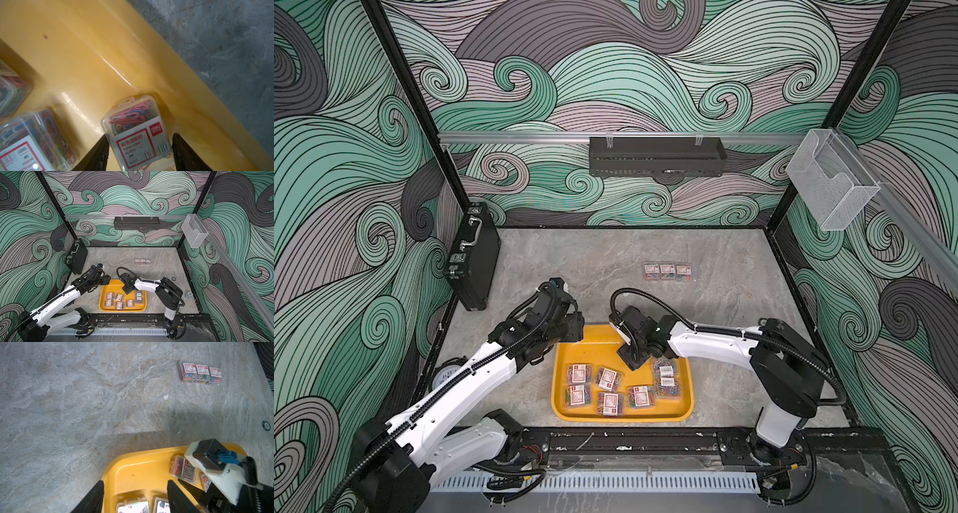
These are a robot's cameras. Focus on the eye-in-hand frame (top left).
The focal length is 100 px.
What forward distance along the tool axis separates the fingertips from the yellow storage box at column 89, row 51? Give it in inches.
1.6 inches.
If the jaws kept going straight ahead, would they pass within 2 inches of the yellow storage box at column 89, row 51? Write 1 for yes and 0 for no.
0
